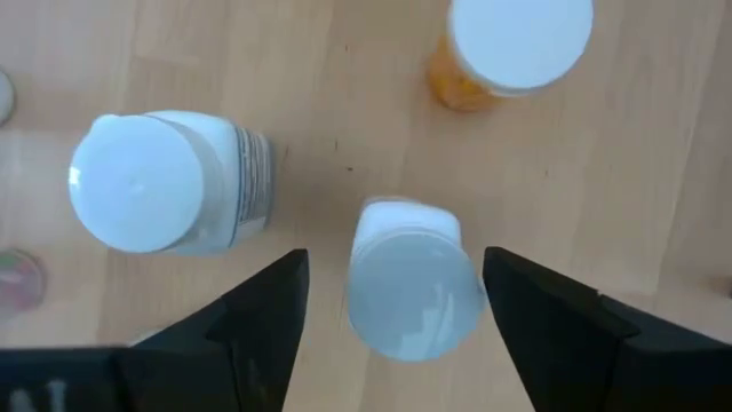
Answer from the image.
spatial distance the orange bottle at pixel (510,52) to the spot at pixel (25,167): 22.9 cm
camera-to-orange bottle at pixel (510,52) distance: 11.9 cm
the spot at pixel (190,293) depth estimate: 18.9 cm
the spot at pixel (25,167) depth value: 18.5 cm
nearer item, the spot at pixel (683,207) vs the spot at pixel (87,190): the spot at pixel (87,190)
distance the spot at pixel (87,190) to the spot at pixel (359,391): 15.5 cm
